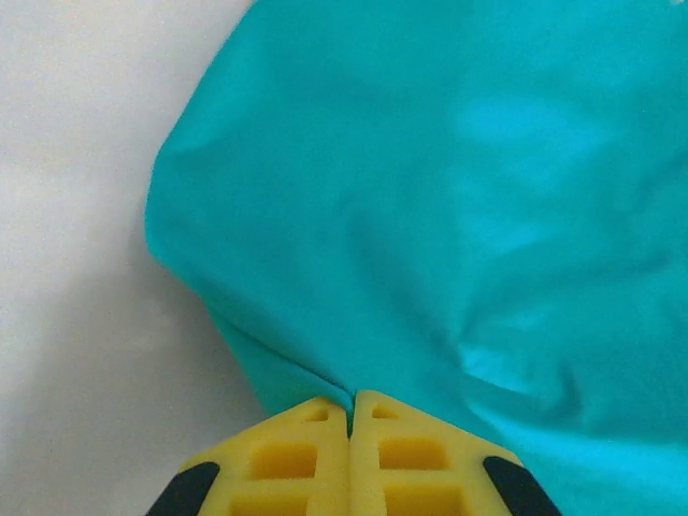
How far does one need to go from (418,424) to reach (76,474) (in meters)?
0.111

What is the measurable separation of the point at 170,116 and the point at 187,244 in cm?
4.7

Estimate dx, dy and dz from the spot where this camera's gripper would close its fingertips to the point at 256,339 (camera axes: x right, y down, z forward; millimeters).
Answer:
(-27, -11, 31)

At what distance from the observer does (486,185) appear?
0.199m

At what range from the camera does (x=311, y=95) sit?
0.571 feet

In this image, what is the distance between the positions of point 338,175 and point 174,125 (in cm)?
6.4

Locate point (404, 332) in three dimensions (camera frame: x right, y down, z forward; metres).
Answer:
(0.025, 0.031, 0.175)

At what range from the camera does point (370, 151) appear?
0.181 meters

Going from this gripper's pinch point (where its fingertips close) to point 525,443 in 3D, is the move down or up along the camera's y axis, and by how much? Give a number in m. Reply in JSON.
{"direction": "down", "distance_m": 0.042}

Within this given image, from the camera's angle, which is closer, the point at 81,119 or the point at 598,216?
the point at 81,119

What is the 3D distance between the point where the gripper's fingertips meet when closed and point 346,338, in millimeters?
68

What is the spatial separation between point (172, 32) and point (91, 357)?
11.5cm

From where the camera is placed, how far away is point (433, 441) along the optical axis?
0.232 feet

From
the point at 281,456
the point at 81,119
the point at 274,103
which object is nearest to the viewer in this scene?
the point at 281,456

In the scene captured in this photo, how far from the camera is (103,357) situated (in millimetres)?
131

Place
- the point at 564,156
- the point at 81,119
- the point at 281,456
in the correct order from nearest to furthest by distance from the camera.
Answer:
1. the point at 281,456
2. the point at 81,119
3. the point at 564,156

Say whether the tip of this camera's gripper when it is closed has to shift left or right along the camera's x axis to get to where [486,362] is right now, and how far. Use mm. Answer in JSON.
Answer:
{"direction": "right", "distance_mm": 60}

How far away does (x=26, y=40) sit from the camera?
0.129 metres

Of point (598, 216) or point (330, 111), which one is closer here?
point (330, 111)

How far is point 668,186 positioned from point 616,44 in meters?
0.085

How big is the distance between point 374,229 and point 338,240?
1.7 centimetres

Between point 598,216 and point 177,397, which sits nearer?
point 177,397

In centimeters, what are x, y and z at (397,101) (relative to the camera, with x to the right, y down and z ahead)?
(2.4, -7.0, 19.0)

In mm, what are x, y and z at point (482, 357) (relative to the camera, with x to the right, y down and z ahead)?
(60, 43, 183)

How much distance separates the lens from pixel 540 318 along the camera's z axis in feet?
0.647

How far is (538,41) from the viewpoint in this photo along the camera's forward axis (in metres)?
0.222

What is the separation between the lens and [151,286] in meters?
0.140
